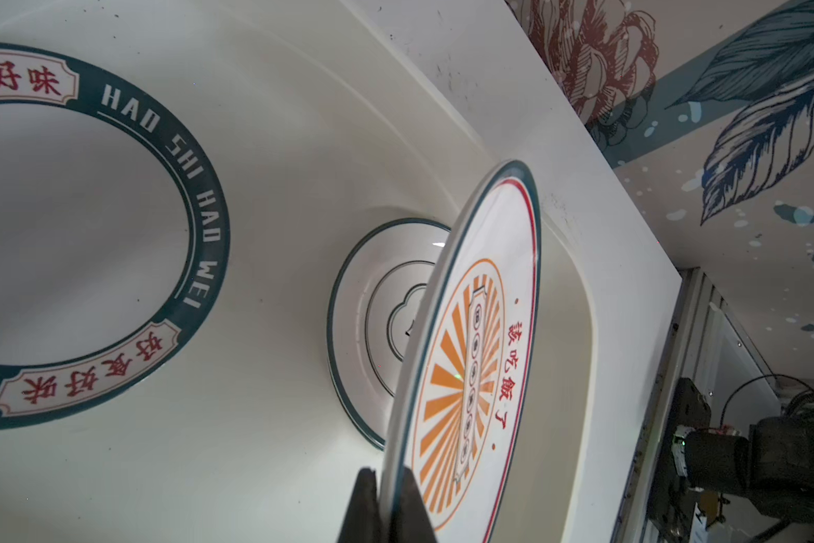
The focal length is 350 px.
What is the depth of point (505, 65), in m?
0.45
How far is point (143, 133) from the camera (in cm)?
21.0
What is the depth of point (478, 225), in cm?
12.8
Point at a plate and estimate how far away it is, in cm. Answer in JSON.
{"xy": [57, 218], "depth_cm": 18.8}
